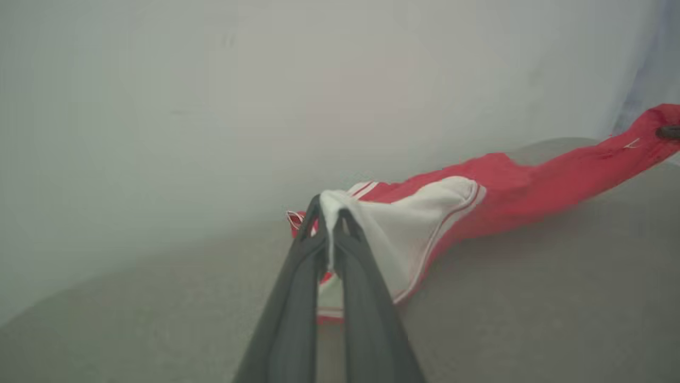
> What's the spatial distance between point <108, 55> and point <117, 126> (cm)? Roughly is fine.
11 cm.
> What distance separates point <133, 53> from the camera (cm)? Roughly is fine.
37 cm.
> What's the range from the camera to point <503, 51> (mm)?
561 mm.
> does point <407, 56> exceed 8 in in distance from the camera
Yes.
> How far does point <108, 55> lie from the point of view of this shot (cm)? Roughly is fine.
37 cm.
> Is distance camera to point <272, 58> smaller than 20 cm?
No.
